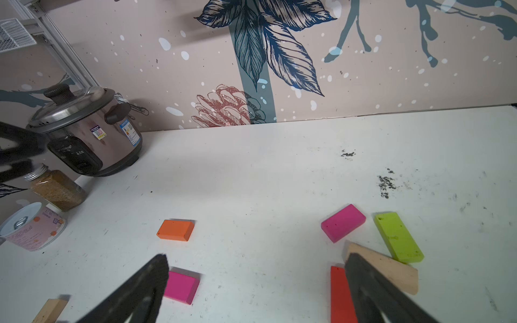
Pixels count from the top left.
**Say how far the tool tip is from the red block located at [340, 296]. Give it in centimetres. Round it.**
about 18 cm

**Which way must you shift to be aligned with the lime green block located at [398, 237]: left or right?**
right

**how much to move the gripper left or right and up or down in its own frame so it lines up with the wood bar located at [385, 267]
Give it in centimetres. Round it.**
16 cm to the right, 12 cm down

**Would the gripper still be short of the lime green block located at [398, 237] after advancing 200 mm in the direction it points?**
no

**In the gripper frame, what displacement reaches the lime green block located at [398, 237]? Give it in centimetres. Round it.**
19 cm to the right, 11 cm down, 11 cm forward

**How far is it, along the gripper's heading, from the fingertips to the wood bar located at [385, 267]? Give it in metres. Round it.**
about 0.08 m

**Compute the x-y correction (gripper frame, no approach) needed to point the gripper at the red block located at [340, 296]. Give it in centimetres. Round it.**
10 cm to the right, 14 cm down

